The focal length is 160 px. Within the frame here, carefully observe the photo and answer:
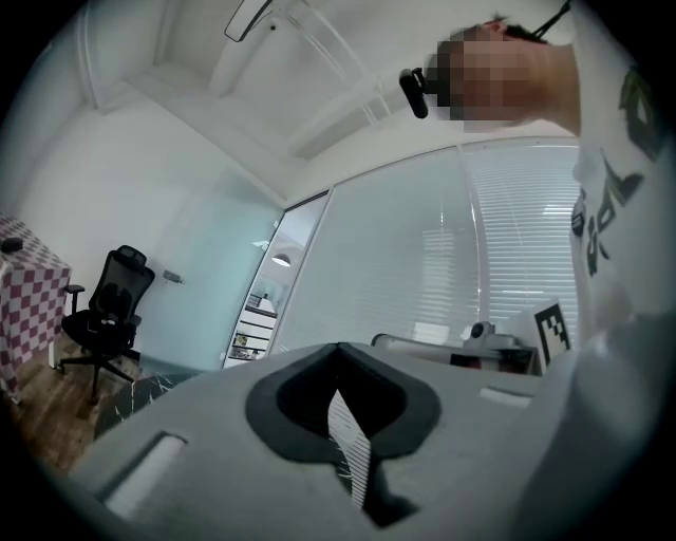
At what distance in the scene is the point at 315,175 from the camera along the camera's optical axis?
1940 millimetres

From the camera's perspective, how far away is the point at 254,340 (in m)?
2.066

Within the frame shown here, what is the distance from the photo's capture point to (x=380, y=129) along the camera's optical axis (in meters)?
1.468

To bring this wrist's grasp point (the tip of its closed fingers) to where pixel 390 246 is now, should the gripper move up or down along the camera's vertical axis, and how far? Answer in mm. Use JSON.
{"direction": "up", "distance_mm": 166}

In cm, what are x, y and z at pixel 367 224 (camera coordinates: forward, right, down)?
(98.3, 18.6, -27.7)

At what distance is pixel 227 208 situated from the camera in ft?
5.128

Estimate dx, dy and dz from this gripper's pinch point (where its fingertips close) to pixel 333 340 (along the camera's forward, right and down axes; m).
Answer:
(0.666, -0.031, 0.321)

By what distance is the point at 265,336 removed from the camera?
7.169 ft

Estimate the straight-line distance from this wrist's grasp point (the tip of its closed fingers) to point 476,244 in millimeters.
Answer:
730

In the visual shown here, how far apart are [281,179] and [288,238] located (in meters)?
0.964

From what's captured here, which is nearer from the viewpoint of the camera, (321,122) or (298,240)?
(321,122)

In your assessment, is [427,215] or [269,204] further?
[269,204]

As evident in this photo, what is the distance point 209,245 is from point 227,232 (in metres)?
0.248

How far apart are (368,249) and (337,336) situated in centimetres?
49.9

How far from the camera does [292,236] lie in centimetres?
255.6

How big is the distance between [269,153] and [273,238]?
1339mm

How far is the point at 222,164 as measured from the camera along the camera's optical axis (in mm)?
1455

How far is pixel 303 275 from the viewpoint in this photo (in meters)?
1.153

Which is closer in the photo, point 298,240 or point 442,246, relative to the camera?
point 442,246

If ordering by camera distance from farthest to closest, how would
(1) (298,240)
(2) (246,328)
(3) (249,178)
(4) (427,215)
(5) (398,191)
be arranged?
(1) (298,240)
(2) (246,328)
(3) (249,178)
(5) (398,191)
(4) (427,215)

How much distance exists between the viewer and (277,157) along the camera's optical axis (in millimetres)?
2103

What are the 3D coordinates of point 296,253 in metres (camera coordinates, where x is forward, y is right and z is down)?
(2.827, -0.751, -0.273)

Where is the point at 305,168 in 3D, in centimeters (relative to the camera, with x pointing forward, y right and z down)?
(241.3, -54.0, -168.5)

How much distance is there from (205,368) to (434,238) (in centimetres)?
242.8

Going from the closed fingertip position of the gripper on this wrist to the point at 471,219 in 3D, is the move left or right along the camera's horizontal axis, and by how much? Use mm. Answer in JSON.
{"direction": "right", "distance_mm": 602}

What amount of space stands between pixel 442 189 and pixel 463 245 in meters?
0.377

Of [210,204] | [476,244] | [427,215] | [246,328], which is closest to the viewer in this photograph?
[476,244]
